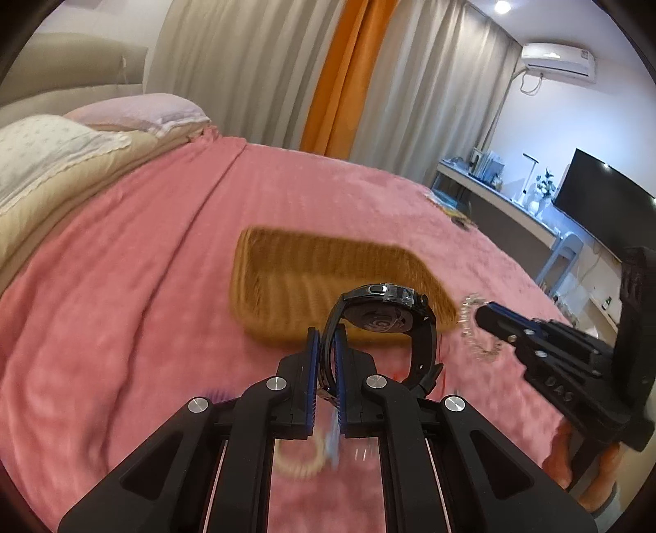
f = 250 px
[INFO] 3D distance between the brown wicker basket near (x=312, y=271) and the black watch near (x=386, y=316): 25.8 cm
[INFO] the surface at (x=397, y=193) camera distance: 104.1 cm
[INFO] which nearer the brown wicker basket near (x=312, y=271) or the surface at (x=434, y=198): the brown wicker basket near (x=312, y=271)
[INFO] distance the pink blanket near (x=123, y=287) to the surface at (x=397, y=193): 104.4 cm
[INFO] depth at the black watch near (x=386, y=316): 13.5 cm
